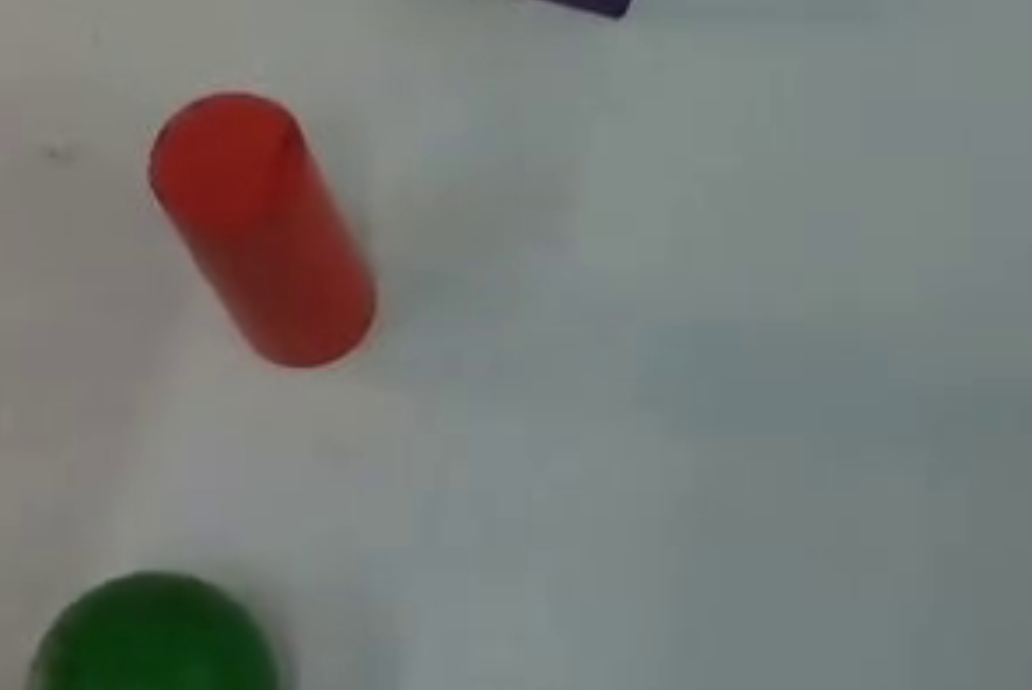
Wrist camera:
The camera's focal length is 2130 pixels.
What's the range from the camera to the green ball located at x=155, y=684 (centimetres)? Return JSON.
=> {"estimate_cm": 38.1}
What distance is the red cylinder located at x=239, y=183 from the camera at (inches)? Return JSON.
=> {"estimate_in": 15.5}
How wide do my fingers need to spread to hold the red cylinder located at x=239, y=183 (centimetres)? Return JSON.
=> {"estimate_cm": 2.7}
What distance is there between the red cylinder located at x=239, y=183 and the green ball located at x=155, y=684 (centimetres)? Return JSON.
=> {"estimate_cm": 9.3}
